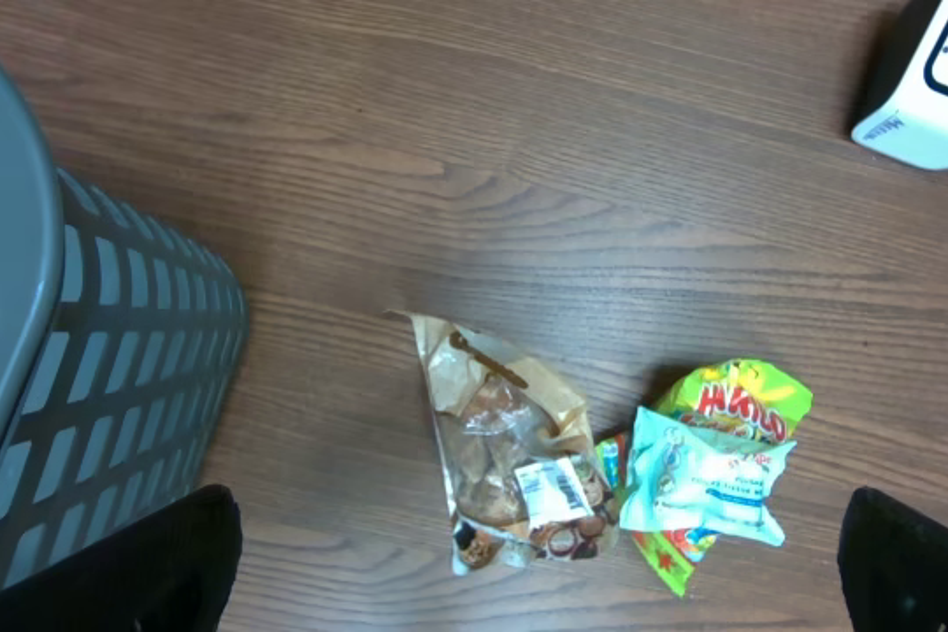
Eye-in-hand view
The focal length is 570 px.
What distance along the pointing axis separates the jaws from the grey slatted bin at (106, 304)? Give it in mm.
119

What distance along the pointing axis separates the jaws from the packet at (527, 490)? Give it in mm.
228

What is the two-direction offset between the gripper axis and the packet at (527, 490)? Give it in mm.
left by 4, down by 206

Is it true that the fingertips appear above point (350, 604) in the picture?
yes

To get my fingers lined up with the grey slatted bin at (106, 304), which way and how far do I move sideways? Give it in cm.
left by 15.8

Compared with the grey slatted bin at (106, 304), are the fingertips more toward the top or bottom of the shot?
bottom

